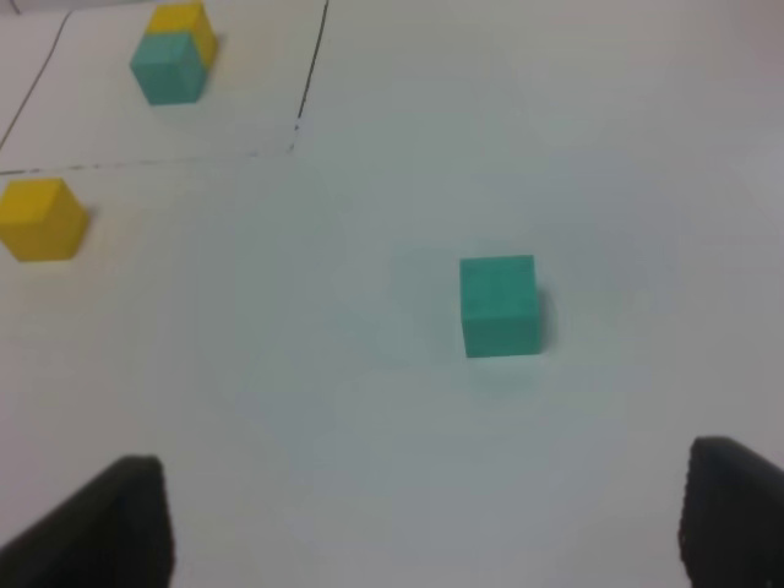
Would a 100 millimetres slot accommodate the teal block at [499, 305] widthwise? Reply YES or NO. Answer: YES.
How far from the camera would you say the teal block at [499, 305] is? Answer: I'd say 39.2 centimetres.
